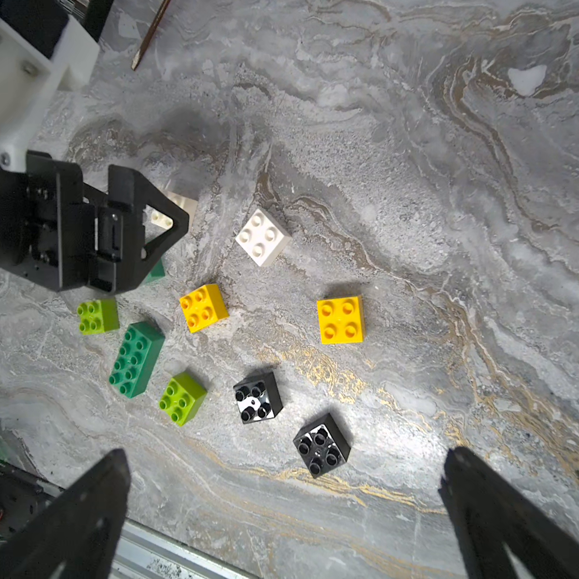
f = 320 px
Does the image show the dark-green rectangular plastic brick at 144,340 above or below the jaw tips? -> above
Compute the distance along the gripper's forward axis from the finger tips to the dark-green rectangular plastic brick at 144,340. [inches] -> approx. 7.5 inches
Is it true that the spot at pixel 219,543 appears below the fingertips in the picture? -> yes
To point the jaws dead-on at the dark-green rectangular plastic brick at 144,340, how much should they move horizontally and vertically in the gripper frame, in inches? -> 5.7 inches left, 3.8 inches down
